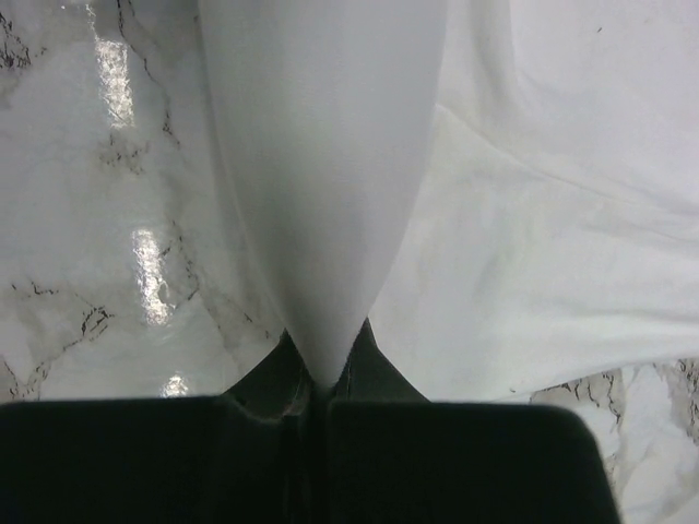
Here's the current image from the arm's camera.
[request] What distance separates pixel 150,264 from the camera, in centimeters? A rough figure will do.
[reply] Approximately 15 centimeters.
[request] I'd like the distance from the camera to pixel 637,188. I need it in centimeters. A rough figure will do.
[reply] Approximately 18 centimeters.
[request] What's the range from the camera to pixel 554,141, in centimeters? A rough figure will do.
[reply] Approximately 17 centimeters.
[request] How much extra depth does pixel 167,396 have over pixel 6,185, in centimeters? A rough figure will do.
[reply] Approximately 3 centimeters.
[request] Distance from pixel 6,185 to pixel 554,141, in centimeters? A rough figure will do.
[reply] Approximately 20 centimeters.
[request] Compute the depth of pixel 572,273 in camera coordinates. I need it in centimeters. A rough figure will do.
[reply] Approximately 18 centimeters.
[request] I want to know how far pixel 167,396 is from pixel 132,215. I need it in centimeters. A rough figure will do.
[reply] Approximately 7 centimeters.
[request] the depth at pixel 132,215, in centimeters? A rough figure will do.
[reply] Approximately 15 centimeters.
